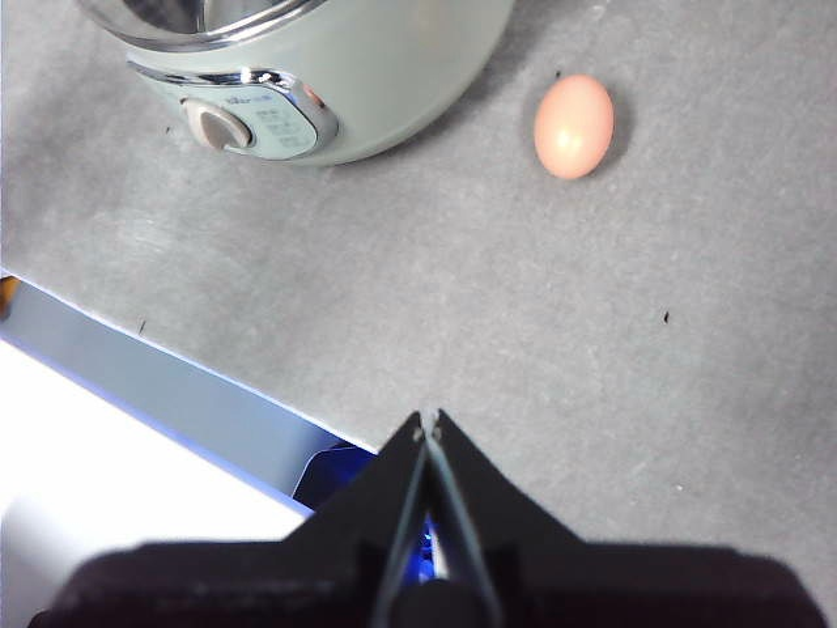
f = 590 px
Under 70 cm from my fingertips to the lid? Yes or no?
yes
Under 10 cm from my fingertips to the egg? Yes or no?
no
